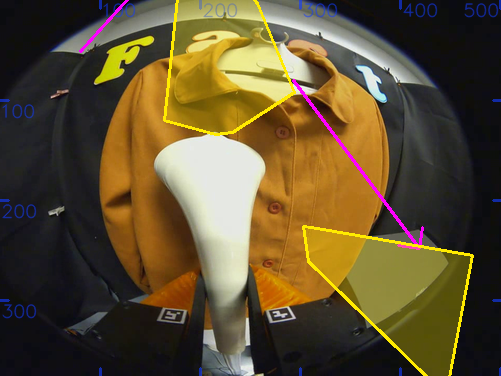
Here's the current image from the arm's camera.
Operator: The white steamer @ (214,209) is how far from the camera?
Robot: 4.4 inches
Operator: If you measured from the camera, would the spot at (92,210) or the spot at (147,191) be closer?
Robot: the spot at (147,191)
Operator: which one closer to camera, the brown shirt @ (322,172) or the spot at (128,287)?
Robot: the brown shirt @ (322,172)
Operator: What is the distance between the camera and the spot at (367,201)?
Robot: 8.5 inches
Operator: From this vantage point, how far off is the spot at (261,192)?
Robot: 7.8 inches
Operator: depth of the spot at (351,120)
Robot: 7.2 inches
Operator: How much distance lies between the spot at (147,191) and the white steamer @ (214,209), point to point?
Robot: 4.3 inches
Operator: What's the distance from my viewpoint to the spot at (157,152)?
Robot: 6.4 inches
